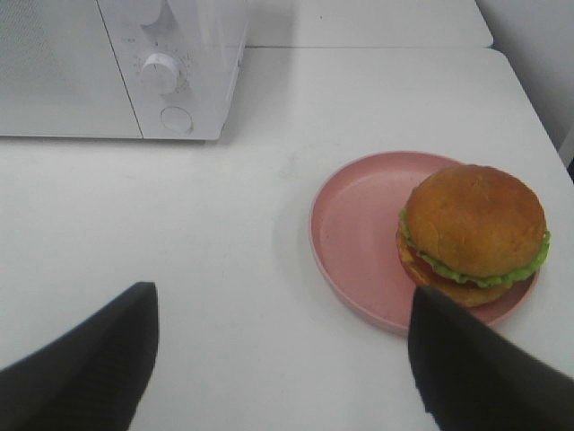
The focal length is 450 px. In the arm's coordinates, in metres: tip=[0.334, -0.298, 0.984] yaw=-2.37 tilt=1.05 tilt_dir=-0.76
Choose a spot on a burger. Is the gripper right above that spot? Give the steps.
Burger: pixel (473, 231)
Where the gripper would land: below the picture
Error right in the picture: about 0.132 m
Error up in the picture: about 0.139 m
Picture right, in the arm's axes = (cos(yaw), sin(yaw)) = (cos(-2.37), sin(-2.37)) = (-0.717, -0.697)
Picture up, in the arm's axes = (-sin(yaw), cos(yaw)) = (0.697, -0.717)
Move = error right * picture right + error up * picture up = 0.132 * (-0.717, -0.697) + 0.139 * (0.697, -0.717) = (0.002, -0.192) m
Target = tip + move = (0.334, -0.298) + (0.002, -0.192) = (0.336, -0.490) m
Length of the move = sqrt(0.002^2 + (-0.192)^2) = 0.192 m
Lined up (within 0.02 m)? 0.192 >= 0.02, so no
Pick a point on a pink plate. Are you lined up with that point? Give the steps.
Pink plate: pixel (360, 235)
Where the gripper would land: below the picture
Error right in the picture: about 0.064 m
Error up in the picture: about 0.196 m
Picture right, in the arm's axes = (cos(yaw), sin(yaw)) = (cos(-2.37), sin(-2.37)) = (-0.717, -0.697)
Picture up, in the arm's axes = (-sin(yaw), cos(yaw)) = (0.697, -0.717)
Move = error right * picture right + error up * picture up = 0.064 * (-0.717, -0.697) + 0.196 * (0.697, -0.717) = (0.091, -0.185) m
Target = tip + move = (0.334, -0.298) + (0.091, -0.185) = (0.425, -0.483) m
Length of the move = sqrt(0.091^2 + (-0.185)^2) = 0.206 m
Lined up (within 0.02 m)? 0.206 >= 0.02, so no
